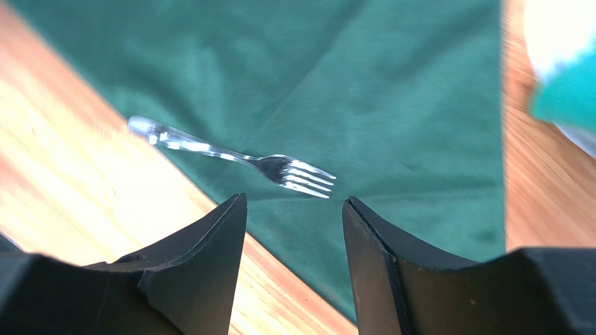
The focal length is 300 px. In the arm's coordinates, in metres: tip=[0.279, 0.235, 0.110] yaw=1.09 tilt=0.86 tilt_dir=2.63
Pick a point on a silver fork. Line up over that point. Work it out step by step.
Silver fork: pixel (290, 173)
Going straight down, the gripper lands at: (291, 186)
Offset right in the image ~ -0.001 m
Offset up in the image ~ 0.010 m
Image right, in the arm's axes = (cos(yaw), sin(yaw)) = (cos(1.09), sin(1.09)) = (0.462, 0.887)
Image up, in the arm's axes = (-sin(yaw), cos(yaw)) = (-0.887, 0.462)
Move = offset right * image right + offset up * image up = -0.001 * (0.462, 0.887) + 0.010 * (-0.887, 0.462) = (-0.009, 0.004) m
Target = tip + move = (0.279, 0.235) + (-0.009, 0.004) = (0.270, 0.239) m
Length of the move = sqrt((-0.009)**2 + 0.004**2) = 0.010 m
Lined up already (within 0.02 m)? 0.010 < 0.02, so yes
